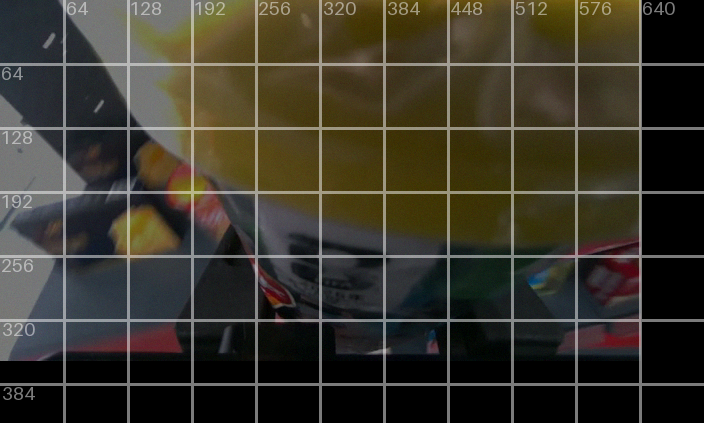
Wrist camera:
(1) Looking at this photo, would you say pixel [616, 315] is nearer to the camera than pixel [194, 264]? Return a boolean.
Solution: False
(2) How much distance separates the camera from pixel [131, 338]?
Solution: 356 mm.
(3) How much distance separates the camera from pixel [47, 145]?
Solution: 496 mm.
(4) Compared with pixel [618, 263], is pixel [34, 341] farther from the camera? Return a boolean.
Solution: False
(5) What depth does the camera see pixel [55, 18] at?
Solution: 391 mm.
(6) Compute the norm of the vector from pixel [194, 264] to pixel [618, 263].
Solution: 749 mm.
